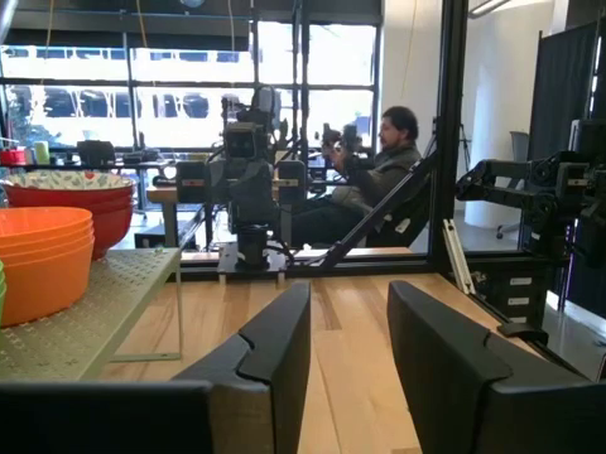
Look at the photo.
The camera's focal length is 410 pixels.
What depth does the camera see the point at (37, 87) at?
3.84 m.

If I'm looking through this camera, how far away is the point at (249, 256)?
0.77 m.

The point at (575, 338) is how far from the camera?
2.28 m.

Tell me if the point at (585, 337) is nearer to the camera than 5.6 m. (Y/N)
Y.

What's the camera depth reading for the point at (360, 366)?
0.48 m.

